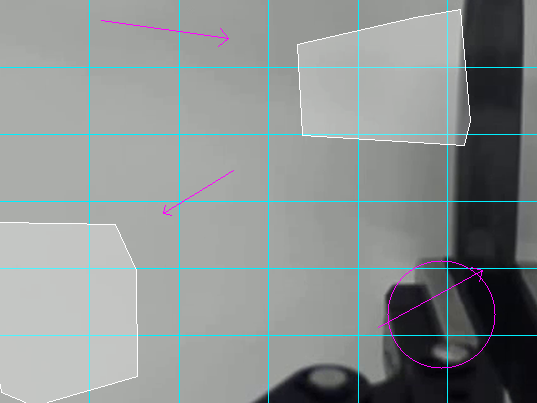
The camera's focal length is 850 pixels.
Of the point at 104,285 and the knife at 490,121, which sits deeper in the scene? the point at 104,285
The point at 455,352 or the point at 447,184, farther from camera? the point at 447,184
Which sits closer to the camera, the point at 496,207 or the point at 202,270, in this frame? the point at 496,207
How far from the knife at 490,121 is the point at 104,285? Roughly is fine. 9 cm
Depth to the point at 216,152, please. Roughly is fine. 18 cm
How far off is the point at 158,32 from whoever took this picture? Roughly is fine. 18 cm
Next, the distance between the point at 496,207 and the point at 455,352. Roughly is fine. 5 cm
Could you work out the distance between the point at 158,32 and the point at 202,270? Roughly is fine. 5 cm
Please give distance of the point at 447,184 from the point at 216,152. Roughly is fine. 5 cm
